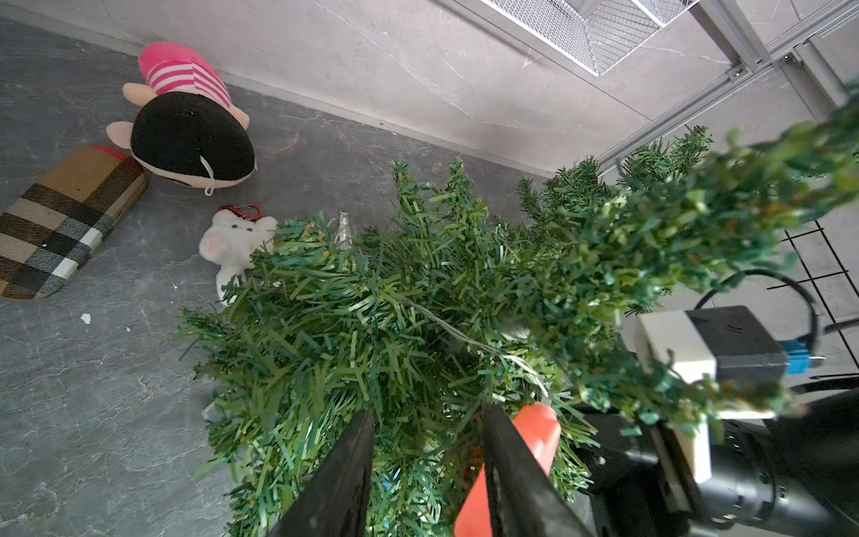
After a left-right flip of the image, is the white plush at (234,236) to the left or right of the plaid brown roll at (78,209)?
left
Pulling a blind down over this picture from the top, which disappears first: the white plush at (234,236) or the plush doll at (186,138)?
the plush doll
